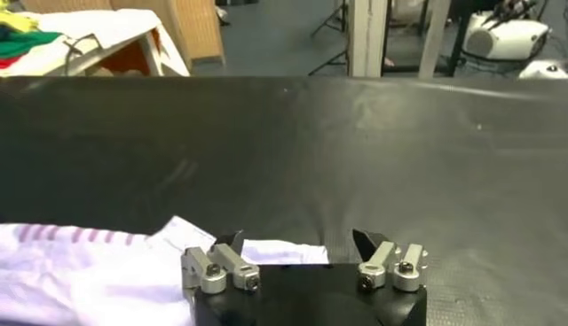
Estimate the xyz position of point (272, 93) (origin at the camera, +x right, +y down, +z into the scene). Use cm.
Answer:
(-2.5, -13.5, 52.8)

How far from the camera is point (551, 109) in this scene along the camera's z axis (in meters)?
0.455

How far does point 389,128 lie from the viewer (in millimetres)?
442

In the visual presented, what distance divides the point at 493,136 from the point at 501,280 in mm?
233

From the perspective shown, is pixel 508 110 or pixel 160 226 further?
pixel 508 110

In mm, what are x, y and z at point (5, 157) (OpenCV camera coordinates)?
(-419, -16, 432)

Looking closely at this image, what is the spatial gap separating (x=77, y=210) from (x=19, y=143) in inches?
8.55

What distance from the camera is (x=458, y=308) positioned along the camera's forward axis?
25.0 cm

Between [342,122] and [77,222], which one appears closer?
[77,222]

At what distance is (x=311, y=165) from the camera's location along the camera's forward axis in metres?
0.391

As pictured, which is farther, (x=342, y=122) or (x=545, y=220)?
(x=342, y=122)

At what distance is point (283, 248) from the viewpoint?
0.278 m

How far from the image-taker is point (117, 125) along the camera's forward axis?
0.477 meters

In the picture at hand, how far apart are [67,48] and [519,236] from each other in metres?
1.018

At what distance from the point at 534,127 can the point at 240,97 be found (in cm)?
46.4

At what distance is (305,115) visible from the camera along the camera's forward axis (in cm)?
47.4

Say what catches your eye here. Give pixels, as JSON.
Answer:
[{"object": "T-shirt", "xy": [89, 266]}]

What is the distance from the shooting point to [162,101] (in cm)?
52.3
